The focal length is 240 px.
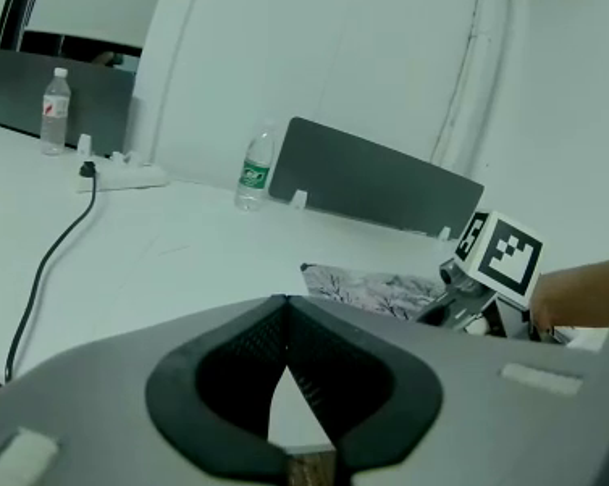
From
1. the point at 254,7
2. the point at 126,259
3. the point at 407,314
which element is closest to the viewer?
the point at 126,259

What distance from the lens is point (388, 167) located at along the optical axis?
0.70 m

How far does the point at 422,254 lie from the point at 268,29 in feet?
2.68

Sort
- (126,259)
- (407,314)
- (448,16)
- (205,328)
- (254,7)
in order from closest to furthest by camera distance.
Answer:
(205,328) < (126,259) < (407,314) < (254,7) < (448,16)

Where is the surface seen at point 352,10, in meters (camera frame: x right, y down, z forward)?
(0.171, -0.709, 0.533)

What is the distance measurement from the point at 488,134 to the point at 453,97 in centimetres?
21.9

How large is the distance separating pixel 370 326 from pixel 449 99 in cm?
102.6

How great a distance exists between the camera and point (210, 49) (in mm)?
518

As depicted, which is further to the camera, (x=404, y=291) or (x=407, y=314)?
(x=404, y=291)

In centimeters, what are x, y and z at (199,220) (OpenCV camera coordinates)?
(-21.2, -4.0, 46.6)

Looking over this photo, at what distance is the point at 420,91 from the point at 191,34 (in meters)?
0.80

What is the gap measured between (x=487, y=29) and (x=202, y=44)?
1.02 m

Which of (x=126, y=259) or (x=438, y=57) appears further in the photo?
(x=438, y=57)

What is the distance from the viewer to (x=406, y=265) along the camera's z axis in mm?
601

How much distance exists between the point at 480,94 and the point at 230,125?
1002mm

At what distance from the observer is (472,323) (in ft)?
0.67

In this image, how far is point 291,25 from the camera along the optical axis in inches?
20.78

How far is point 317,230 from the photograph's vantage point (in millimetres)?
626

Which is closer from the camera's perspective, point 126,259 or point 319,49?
point 126,259

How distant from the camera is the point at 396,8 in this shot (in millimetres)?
548

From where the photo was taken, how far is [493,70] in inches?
28.32

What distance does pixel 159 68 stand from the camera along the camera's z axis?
49.1 centimetres

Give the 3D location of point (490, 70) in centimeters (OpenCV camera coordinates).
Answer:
(80.8, -66.3, 71.7)
